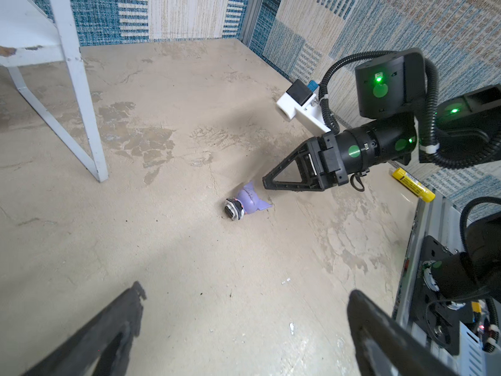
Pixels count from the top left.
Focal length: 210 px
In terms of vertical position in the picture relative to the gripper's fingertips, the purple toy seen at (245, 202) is further up.
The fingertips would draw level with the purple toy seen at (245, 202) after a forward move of 19.5 centimetres.
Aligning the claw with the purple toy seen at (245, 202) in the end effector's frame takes 0.4 centimetres to the right and 7.2 centimetres down.
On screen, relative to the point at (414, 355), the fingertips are higher.
